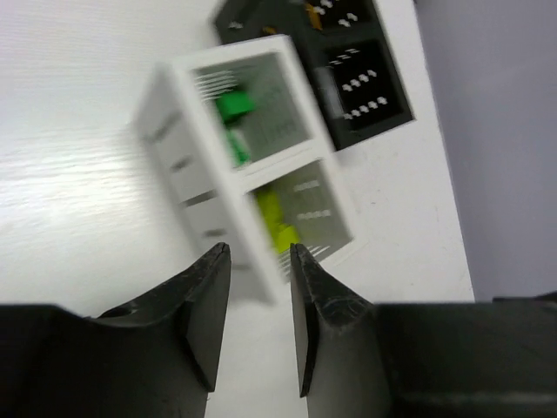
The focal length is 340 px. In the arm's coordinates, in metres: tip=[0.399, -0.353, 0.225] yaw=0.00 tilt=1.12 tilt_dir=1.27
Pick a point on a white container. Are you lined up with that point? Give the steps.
White container: at (285, 135)
Going straight down, the gripper lands at: (154, 256)
Gap right in the image ≈ 0.078 m
Gap up in the image ≈ 0.101 m
Image right, in the arm's axes = (cos(yaw), sin(yaw)) = (cos(0.00), sin(0.00)) = (1.000, 0.000)
Image up, in the arm's axes = (-sin(yaw), cos(yaw)) = (0.000, 1.000)
Move = gap right × image right + gap up × image up = 0.078 × (1.000, 0.000) + 0.101 × (0.000, 1.000) = (0.078, 0.101) m
Goal = tip + move = (0.399, -0.353) + (0.078, 0.101) = (0.477, -0.252) m
Distance to move = √(0.078² + 0.101²) = 0.128 m
Lined up (within 0.02 m)? 0.128 ≥ 0.02, so no
